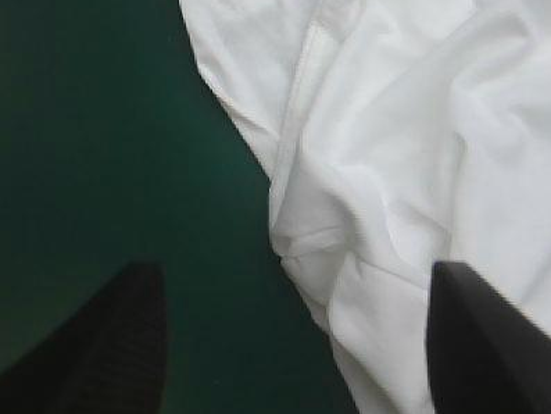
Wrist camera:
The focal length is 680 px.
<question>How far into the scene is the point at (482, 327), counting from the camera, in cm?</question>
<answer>approx. 9.4 centimetres</answer>
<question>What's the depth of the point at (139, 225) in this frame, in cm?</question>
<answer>approx. 35.9 centimetres</answer>
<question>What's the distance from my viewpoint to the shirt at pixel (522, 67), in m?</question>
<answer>approx. 0.335 metres</answer>
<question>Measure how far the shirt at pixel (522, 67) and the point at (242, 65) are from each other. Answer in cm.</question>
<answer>approx. 14.2 centimetres</answer>
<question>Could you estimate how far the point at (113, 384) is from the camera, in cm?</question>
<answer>approx. 9.4 centimetres</answer>
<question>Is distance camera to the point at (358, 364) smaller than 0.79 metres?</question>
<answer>yes</answer>
